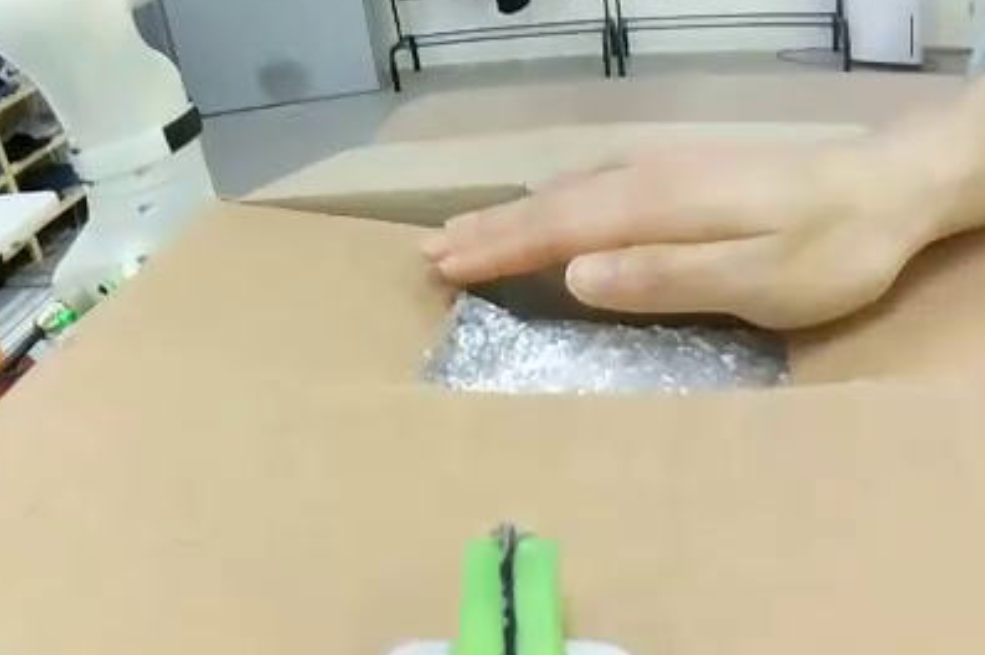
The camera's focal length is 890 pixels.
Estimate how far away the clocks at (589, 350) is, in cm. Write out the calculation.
Actual span ~ 10.0 cm
Opposite edges: (444, 342), (786, 362)
Span in pixels = sqrt((786 - 444)**2 + (362 - 342)**2) = 343 px
Depth = focal length * actual span / span in pixels = 890 * 10.0 / 343 = 25.9 cm
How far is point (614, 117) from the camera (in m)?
0.678
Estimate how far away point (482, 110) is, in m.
0.749
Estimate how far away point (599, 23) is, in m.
3.782
